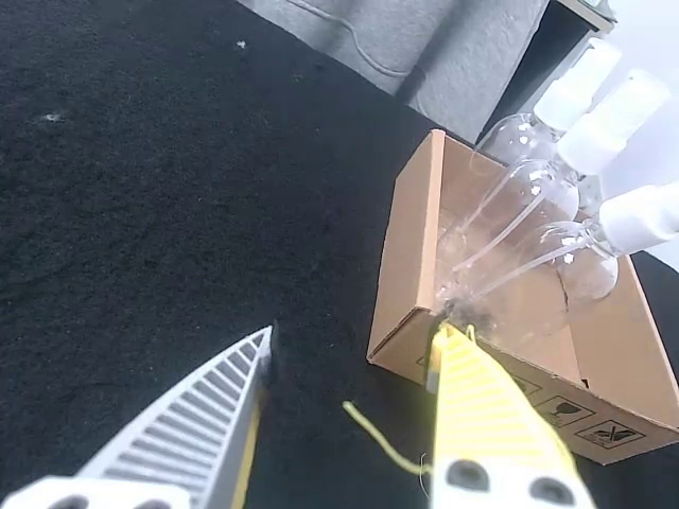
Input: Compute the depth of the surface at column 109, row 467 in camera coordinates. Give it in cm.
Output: 7.6 cm
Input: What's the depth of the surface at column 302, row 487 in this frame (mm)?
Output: 186 mm
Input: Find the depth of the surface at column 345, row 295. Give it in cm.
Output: 25.0 cm
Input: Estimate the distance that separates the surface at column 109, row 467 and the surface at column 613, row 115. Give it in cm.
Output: 21.4 cm
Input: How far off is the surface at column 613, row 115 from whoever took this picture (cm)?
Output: 19.9 cm
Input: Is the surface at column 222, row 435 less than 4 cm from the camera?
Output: nope
